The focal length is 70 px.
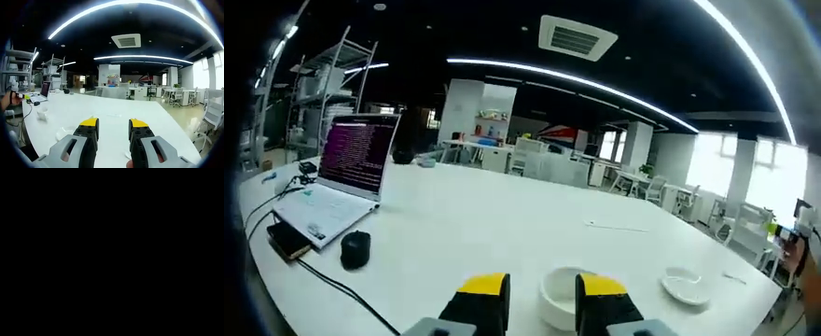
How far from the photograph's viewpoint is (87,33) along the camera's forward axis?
196.5 cm

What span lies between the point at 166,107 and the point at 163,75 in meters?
3.19

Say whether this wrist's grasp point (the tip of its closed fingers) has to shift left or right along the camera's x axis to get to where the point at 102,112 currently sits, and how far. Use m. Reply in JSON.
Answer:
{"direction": "left", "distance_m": 0.105}

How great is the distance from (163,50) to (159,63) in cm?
212.6

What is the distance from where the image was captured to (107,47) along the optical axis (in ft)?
10.22

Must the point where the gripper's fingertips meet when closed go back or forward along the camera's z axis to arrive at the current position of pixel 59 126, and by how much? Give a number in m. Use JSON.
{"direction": "forward", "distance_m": 0.162}

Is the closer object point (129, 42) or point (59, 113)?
point (59, 113)

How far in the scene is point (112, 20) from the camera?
144.9cm

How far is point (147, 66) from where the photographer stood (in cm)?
503.7

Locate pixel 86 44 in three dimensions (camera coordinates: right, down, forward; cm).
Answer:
(-118.0, -173.0, 271.9)

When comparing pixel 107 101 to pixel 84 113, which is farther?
pixel 107 101

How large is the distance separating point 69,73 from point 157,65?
22.348 ft

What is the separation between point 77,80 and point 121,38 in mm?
4546

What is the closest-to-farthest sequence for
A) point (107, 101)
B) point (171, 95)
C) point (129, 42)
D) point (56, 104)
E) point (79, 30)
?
point (56, 104) → point (107, 101) → point (79, 30) → point (129, 42) → point (171, 95)

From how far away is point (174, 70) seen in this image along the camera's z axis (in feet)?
13.85

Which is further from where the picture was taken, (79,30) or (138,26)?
(79,30)

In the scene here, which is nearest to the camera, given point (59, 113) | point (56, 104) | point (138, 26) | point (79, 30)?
point (59, 113)

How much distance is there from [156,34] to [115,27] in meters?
1.35

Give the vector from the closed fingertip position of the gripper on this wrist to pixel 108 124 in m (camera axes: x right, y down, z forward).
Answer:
(-0.046, 0.198, 0.284)

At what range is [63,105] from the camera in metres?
0.65

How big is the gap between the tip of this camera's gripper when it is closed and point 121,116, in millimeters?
462

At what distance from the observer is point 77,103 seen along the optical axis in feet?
2.54

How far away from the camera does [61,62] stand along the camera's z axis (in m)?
2.36

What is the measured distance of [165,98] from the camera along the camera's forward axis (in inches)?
148.71

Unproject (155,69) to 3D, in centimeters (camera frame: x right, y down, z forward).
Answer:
(324.0, -113.3, 497.4)

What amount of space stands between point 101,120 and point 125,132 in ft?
0.68

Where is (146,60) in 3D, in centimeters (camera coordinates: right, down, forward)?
(217.4, -158.8, 442.3)
